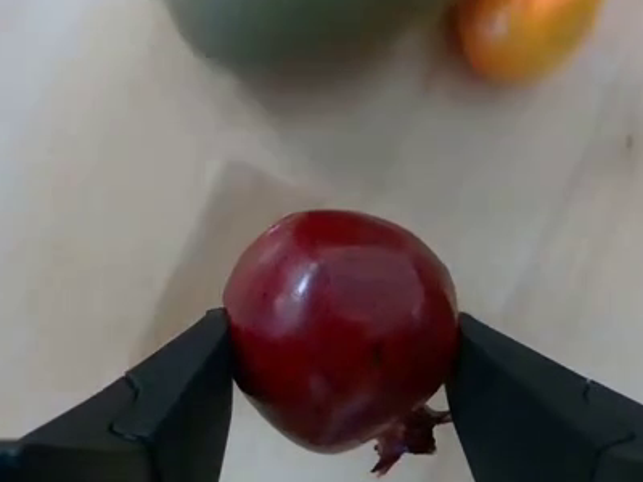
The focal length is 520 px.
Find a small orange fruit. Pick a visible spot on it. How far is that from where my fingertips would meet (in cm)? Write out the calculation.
Where the fingertips would meet: at (334, 339), depth ≈ 11.0 cm
Small orange fruit: at (524, 13), depth ≈ 11.3 cm
Ahead = object depth − fingertip depth = 11.3 − 11.0 = 0.3 cm
Right of the fingertips ≈ 4.2 cm
Down from the fingertips ≈ -7.1 cm
Distance = √(ahead² + right² + down²) = √(0.3² + 4.2² + (-7.1)²) = 8.3 cm
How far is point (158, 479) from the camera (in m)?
0.060
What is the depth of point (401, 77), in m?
0.141
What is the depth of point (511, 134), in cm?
14.5
